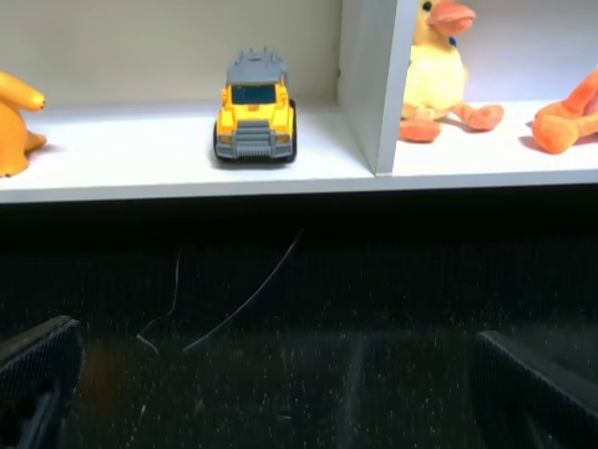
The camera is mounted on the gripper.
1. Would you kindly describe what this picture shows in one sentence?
A yellow and grey toy truck sits on a white shelf, with a plush duck and other orange toys in view and a dark surface below.
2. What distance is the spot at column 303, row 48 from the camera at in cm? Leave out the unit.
42.5
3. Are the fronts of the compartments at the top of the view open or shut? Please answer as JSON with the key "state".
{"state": "open"}
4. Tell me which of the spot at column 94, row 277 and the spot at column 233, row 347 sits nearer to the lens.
spot at column 233, row 347
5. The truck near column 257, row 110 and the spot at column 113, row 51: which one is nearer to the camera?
truck near column 257, row 110
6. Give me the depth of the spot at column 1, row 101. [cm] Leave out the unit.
27.7
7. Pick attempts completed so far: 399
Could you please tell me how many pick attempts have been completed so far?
So far, 399 pick attempts have been completed.
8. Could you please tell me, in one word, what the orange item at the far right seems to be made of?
Fabric
